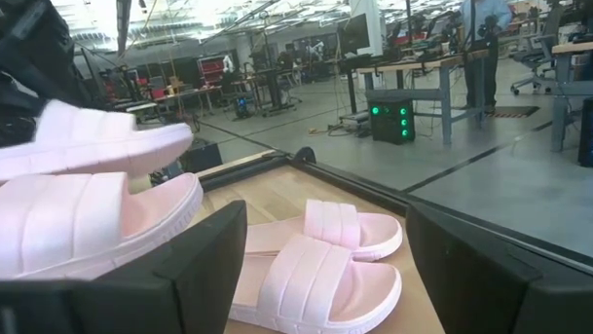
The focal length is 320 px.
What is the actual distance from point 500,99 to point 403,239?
16.945ft

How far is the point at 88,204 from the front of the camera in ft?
0.631

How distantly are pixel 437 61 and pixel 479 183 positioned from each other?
1.396m

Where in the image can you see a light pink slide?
(87, 139)

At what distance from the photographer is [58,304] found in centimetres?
3.4

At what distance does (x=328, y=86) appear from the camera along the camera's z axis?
16.500 feet

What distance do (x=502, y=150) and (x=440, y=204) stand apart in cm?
121.9

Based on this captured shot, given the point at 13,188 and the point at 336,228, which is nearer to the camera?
the point at 13,188

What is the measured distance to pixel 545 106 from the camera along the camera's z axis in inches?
154.01

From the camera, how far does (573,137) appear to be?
2.738 m

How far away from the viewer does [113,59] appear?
15.059 ft

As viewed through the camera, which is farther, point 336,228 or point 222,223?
point 336,228

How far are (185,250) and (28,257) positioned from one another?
0.535ft

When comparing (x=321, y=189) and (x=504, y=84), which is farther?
(x=504, y=84)

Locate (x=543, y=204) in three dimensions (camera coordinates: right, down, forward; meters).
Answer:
(1.581, 0.243, 1.977)

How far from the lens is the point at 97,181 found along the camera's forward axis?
0.212m

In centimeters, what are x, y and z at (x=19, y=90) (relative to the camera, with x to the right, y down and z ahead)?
(-24.6, -6.8, 28.2)

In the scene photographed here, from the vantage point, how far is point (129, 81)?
4635mm
